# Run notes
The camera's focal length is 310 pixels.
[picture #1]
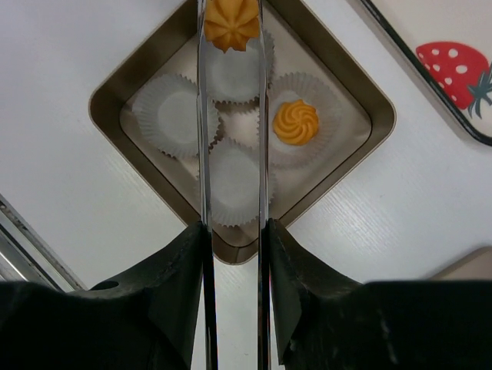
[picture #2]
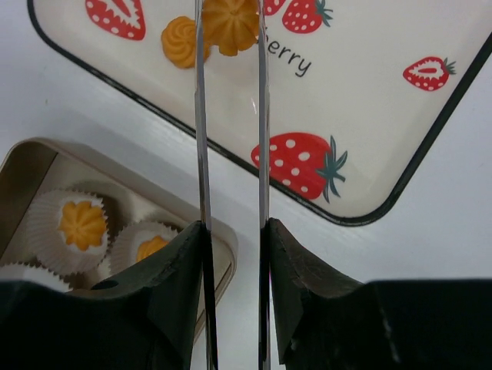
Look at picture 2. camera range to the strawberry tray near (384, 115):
268 millimetres
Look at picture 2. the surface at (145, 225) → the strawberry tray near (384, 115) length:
230 millimetres
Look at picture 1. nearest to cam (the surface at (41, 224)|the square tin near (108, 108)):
the square tin near (108, 108)
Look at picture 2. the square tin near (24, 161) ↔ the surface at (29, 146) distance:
20 millimetres
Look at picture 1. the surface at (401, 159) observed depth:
285 millimetres
